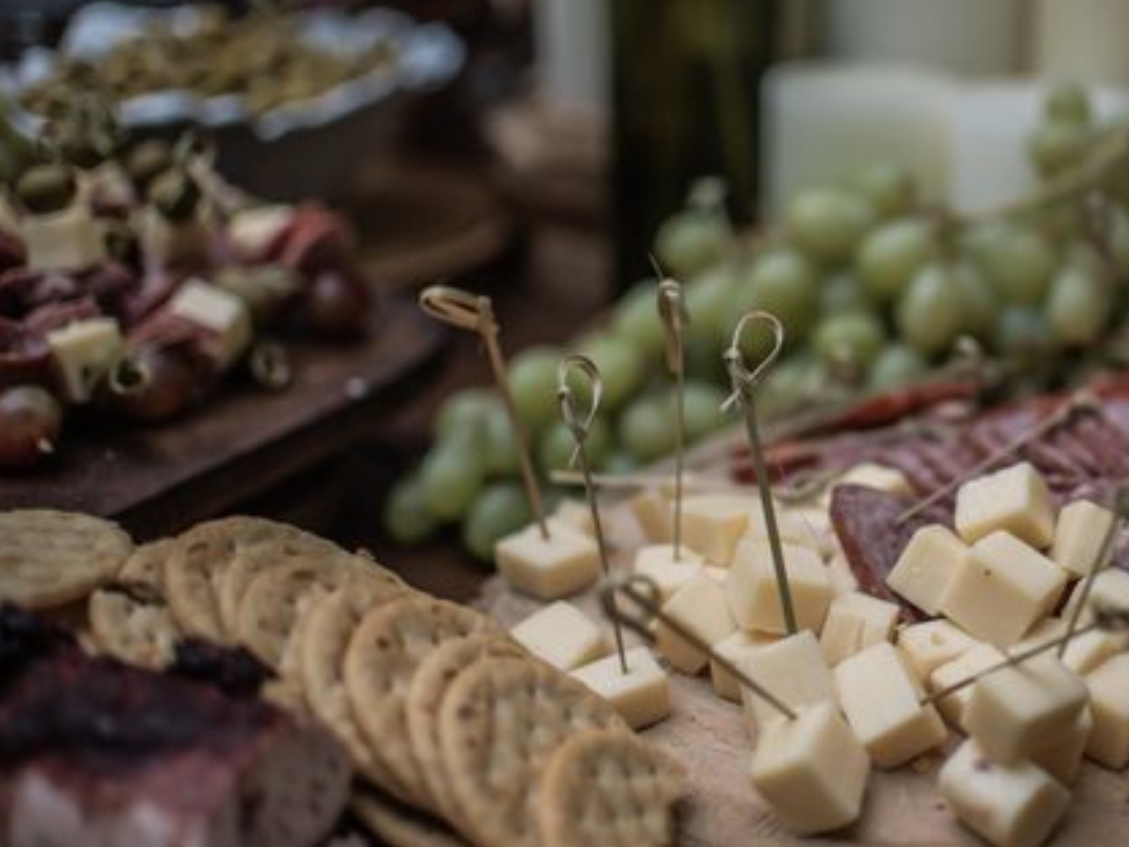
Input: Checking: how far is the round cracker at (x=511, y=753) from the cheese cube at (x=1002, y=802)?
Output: 0.107 m
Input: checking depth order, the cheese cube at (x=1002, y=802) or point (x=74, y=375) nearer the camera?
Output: the cheese cube at (x=1002, y=802)
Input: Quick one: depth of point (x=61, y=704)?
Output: 0.552 m
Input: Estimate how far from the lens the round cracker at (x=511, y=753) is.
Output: 0.583 m
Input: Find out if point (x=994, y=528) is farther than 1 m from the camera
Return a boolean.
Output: false
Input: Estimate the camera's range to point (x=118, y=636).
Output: 0.602 m
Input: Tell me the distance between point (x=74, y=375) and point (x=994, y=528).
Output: 0.263 m
